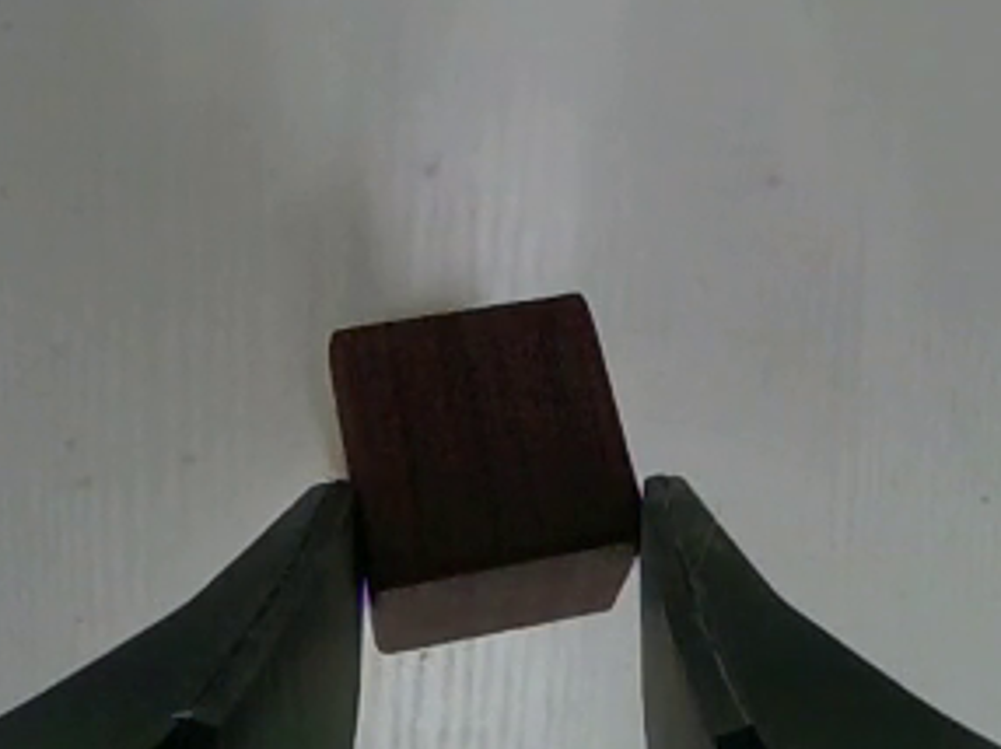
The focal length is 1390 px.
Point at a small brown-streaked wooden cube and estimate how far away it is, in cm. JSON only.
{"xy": [488, 453], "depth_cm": 14.5}
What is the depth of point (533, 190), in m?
0.253
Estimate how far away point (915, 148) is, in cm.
26.9
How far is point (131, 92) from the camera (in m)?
0.235
